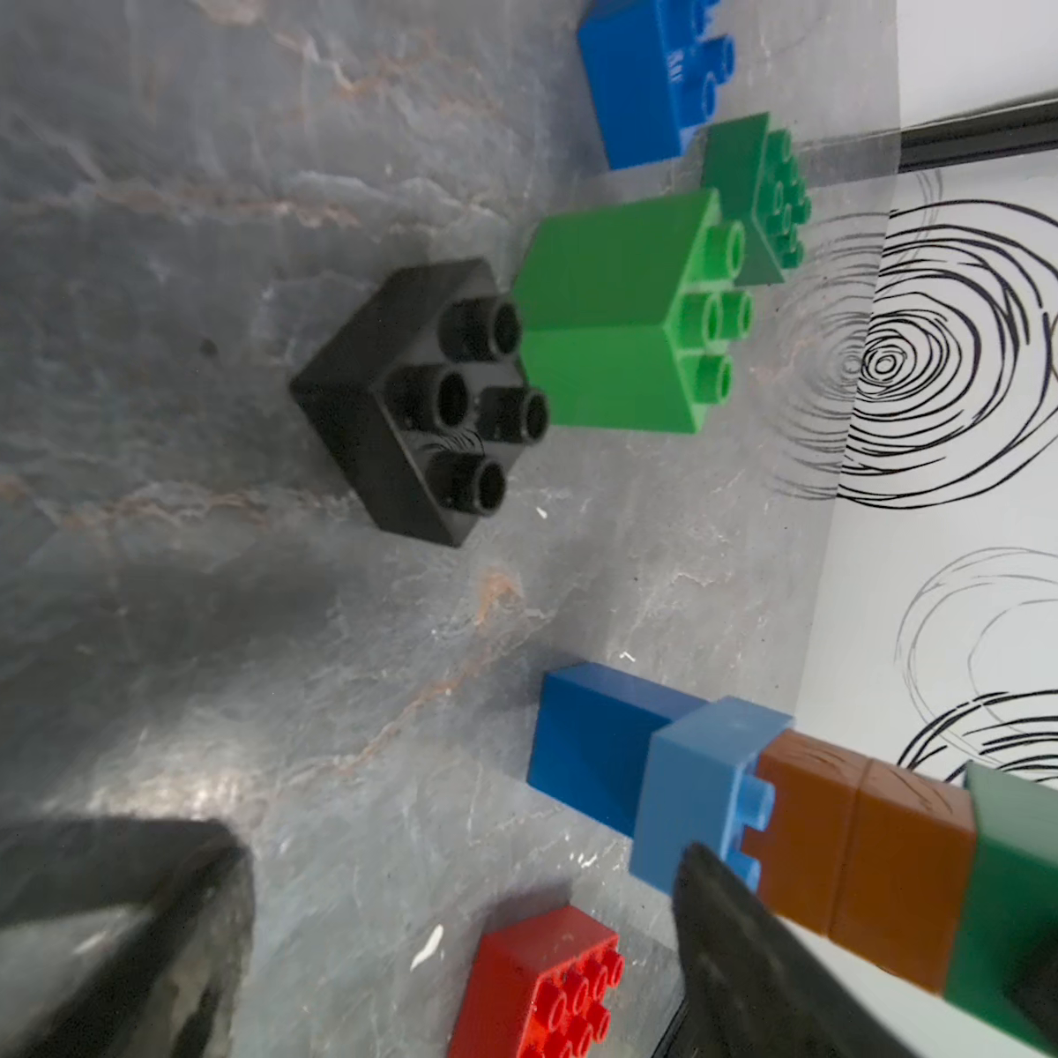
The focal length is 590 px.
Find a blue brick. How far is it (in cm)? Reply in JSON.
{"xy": [657, 71], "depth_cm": 13.4}
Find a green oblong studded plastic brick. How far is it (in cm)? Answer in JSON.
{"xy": [1051, 883], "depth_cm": 10.4}
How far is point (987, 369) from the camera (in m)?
0.618
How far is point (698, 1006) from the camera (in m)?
0.082
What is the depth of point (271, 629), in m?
0.095
